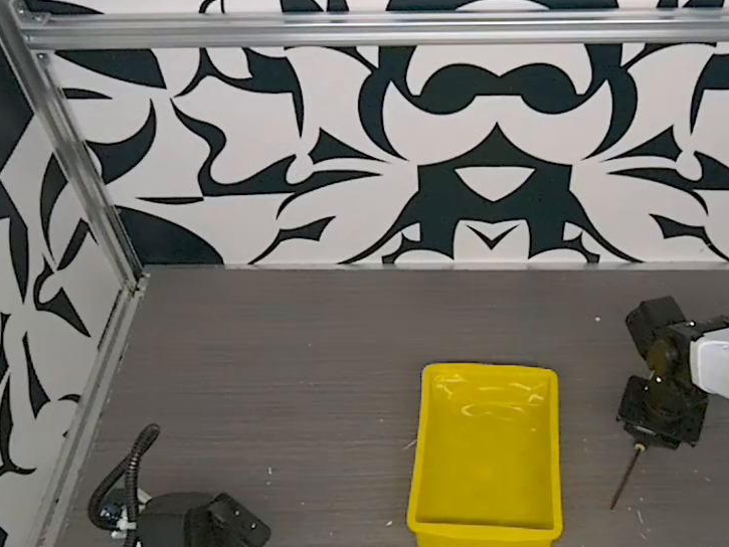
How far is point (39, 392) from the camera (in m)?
1.036
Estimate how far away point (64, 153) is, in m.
1.079
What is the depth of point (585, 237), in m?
1.242
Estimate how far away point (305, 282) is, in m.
1.241
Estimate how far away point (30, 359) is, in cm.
101.1
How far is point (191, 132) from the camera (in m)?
1.090
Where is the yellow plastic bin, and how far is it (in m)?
(484, 479), 0.992 m
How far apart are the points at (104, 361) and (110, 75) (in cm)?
43.1
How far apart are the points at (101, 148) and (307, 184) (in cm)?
29.8
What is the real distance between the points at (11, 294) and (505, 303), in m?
0.699
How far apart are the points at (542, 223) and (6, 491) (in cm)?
82.8
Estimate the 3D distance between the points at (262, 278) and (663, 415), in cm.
70.4
